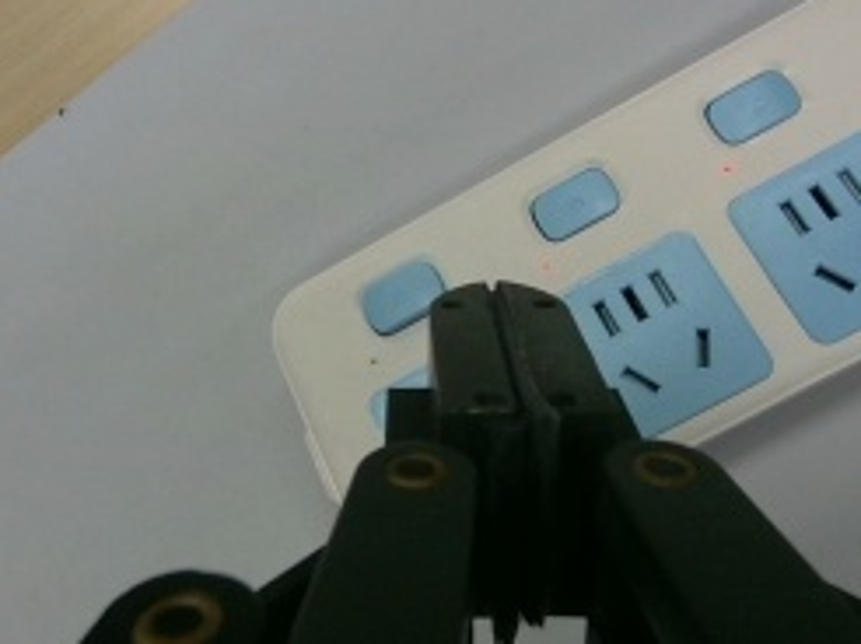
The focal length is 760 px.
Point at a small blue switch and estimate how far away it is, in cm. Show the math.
Location: (757, 106)
Edge pixels: (716, 128), (792, 85)
Size in the image = sqrt((792 - 716)^2 + (128 - 85)^2) = 87 px
Real size: about 1.8 cm
Distance = focal length * real size / size in the image = 760 * 1.8 / 87 = 15.7 cm
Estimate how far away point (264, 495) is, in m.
0.195
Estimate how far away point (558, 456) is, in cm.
8.0
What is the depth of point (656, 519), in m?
0.065
